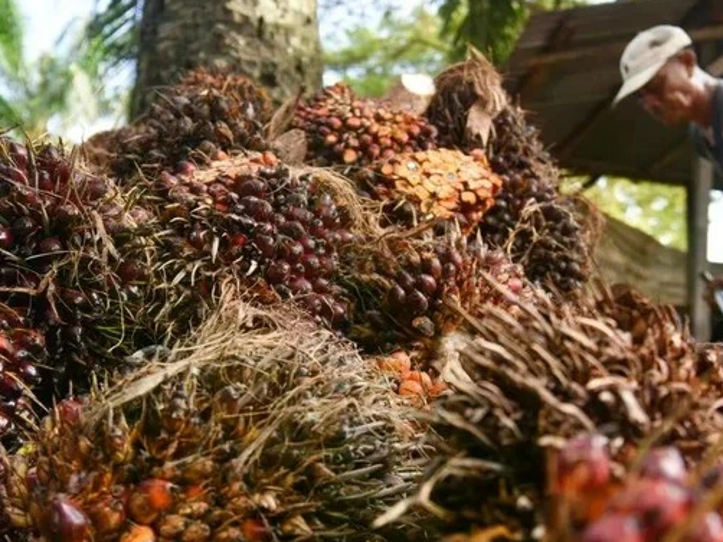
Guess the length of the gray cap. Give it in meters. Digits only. 0.23
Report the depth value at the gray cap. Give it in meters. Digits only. 2.69
